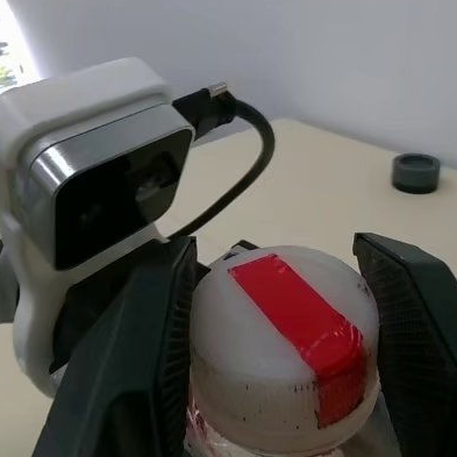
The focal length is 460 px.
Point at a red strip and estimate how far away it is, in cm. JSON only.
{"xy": [327, 341], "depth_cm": 7.9}
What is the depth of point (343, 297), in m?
0.09
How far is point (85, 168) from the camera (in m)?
0.10
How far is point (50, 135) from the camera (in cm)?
10.5
